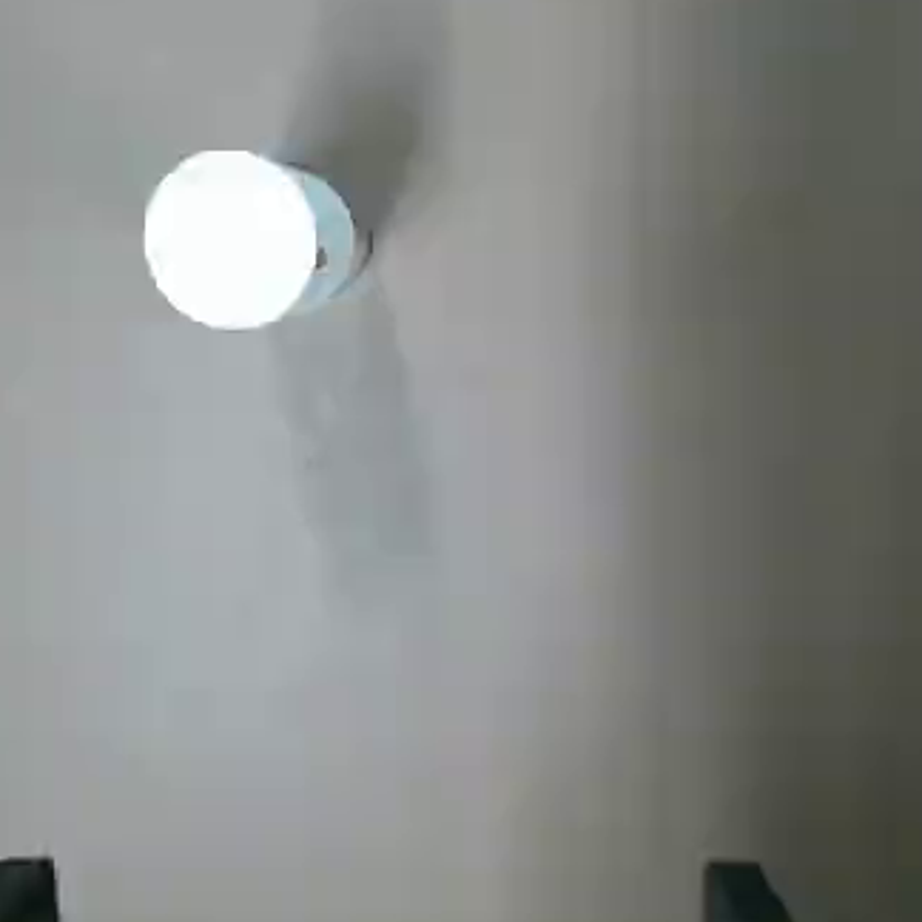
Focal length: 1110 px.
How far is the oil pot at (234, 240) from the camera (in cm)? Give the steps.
Actual span: about 5.8 cm
Edges: (257, 155), (257, 328)
Span in the image = 328 - 155 = 173 px
Distance from the camera = focal length * actual span / span in the image = 1110 * 5.8 / 173 = 37.2 cm
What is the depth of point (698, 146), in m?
0.531
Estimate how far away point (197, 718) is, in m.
0.611
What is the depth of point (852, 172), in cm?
53.3
